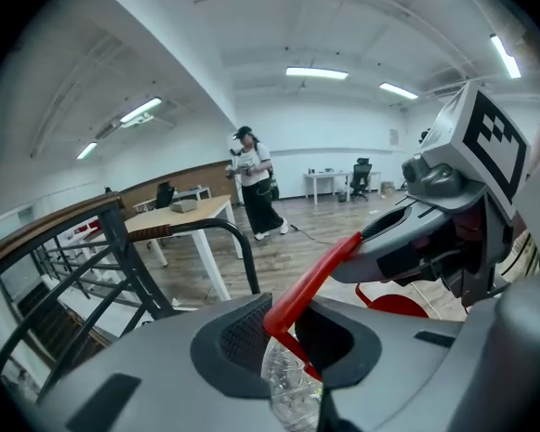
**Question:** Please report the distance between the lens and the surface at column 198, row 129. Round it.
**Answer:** 3.6m.

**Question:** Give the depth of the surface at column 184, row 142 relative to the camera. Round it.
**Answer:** 3.7m.

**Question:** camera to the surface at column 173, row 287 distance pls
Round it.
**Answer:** 1.2m.

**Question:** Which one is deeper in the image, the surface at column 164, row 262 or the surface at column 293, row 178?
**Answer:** The surface at column 293, row 178.

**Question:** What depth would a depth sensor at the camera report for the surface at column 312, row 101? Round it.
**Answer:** 3.4m.

